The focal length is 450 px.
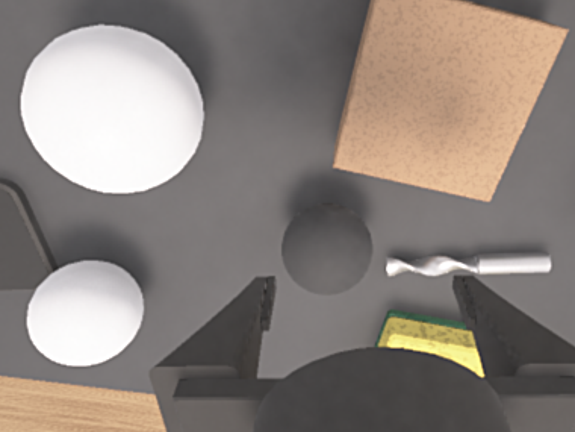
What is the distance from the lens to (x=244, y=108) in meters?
0.223

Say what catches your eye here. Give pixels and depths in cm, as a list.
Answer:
- box [442, 90]: 18.1 cm
- ball [327, 249]: 20.9 cm

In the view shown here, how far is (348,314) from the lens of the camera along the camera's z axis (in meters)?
0.286

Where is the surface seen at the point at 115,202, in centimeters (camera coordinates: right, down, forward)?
(-9.4, -0.8, 26.1)

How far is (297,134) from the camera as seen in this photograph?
0.744 ft

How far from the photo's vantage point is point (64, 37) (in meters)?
0.174

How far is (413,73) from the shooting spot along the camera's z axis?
17.9cm

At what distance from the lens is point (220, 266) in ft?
0.908

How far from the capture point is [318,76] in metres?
0.211

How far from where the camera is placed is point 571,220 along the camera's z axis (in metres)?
0.233
